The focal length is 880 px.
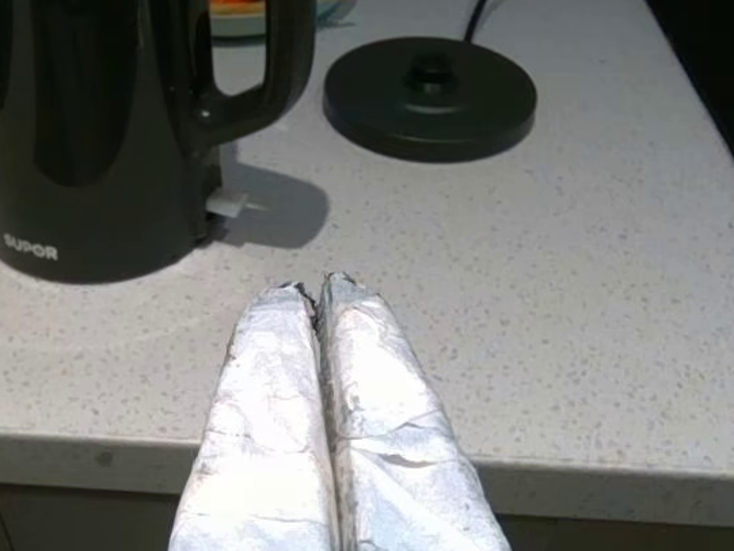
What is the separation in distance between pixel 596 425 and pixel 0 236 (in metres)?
0.319

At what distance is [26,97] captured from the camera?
39.7cm

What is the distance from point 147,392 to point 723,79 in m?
0.474

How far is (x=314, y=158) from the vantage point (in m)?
0.574

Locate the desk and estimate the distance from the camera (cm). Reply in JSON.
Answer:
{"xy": [586, 306], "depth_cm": 48.4}

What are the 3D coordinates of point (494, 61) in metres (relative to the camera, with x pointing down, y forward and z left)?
(-0.147, 0.647, -0.085)

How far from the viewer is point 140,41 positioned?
1.303ft

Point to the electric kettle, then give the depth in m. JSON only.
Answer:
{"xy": [90, 64], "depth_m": 0.391}

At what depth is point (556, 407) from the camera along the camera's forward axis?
16.89 inches

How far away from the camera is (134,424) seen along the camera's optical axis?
15.51 inches

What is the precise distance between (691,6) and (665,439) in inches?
17.96

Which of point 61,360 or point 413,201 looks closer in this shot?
point 61,360

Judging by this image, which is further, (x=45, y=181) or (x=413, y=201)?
(x=413, y=201)

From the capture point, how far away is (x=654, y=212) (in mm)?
551

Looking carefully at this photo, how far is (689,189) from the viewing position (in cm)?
57.3

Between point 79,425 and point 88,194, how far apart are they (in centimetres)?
11.7

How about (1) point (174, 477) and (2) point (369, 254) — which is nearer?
(1) point (174, 477)

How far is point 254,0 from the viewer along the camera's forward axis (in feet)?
2.305

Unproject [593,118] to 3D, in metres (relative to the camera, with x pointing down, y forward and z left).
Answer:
(-0.103, 0.626, -0.147)
